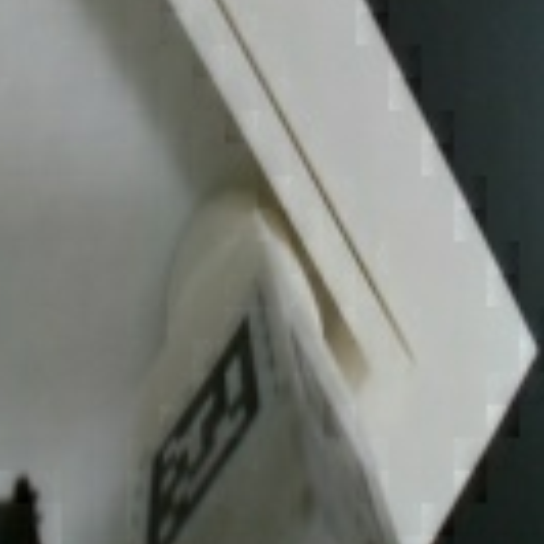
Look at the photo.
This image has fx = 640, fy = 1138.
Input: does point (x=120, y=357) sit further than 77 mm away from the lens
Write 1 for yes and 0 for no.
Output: 1
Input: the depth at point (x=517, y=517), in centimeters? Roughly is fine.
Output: Roughly 18 cm from the viewpoint.
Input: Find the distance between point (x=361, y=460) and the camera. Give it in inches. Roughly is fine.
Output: Around 4 in.
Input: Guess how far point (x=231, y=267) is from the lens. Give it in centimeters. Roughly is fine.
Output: About 12 cm from the camera.
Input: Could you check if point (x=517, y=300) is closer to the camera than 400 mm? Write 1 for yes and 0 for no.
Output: 1
